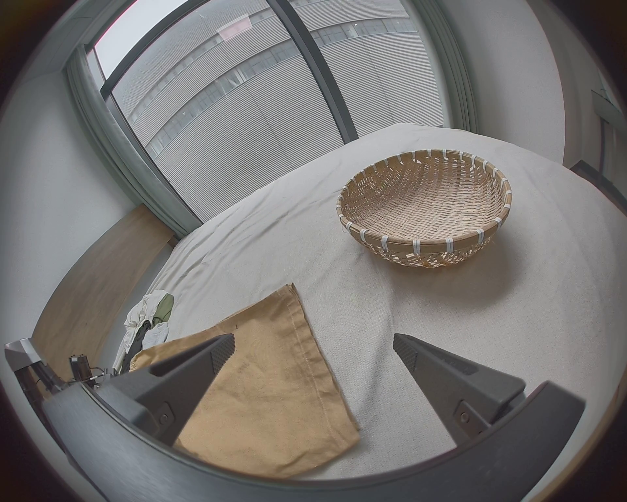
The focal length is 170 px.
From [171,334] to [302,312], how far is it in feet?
1.482

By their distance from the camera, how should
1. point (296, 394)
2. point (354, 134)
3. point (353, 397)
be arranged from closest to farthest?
point (353, 397), point (296, 394), point (354, 134)

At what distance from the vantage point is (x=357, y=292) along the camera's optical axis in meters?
0.237

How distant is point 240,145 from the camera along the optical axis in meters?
1.039

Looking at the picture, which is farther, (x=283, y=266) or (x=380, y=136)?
(x=380, y=136)

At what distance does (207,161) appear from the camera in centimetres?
105.7

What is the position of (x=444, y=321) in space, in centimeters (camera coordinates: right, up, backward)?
(15.0, -7.9, -15.4)

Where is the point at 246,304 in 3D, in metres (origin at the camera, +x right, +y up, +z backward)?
(-0.140, -0.110, -0.333)

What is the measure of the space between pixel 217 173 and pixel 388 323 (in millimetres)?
1426

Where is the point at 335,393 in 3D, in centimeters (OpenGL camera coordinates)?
(2.6, -15.8, -15.5)

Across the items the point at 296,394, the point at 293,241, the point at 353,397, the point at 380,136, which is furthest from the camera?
the point at 380,136

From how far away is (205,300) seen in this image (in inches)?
16.38

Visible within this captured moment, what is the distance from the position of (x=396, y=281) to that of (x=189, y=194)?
5.170 feet

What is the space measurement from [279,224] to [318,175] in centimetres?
34.1

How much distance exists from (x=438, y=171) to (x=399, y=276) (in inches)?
9.86

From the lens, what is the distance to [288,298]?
0.280 meters

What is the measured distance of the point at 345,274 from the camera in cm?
27.2

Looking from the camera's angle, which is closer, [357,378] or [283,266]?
[357,378]

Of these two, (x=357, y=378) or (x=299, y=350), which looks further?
(x=299, y=350)

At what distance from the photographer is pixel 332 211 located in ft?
1.420

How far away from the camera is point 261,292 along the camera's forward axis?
0.337m

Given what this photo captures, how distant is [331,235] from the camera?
0.361 meters

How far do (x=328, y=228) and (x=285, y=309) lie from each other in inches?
8.15
